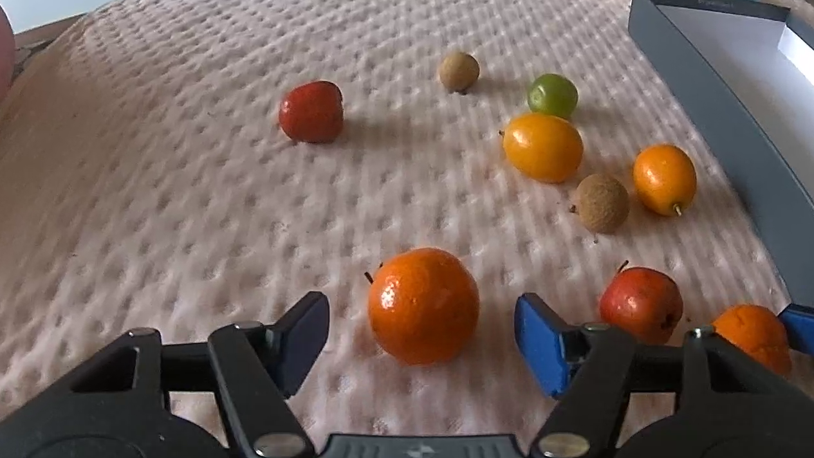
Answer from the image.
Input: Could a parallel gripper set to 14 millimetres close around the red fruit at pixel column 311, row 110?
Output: No.
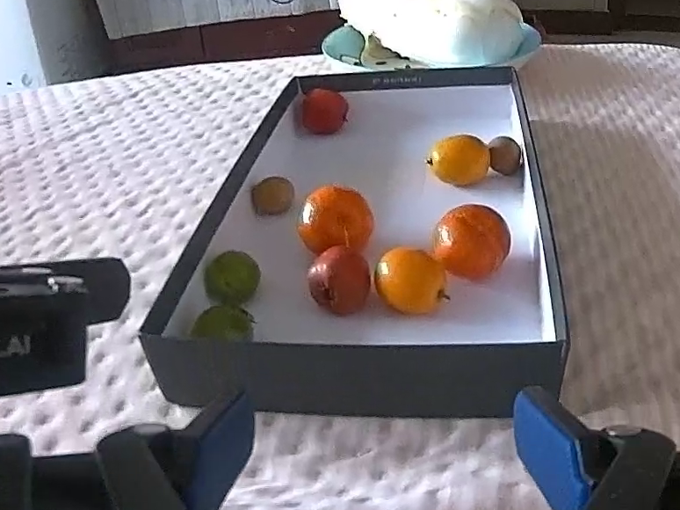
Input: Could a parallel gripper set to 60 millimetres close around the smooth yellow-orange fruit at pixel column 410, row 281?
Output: Yes.
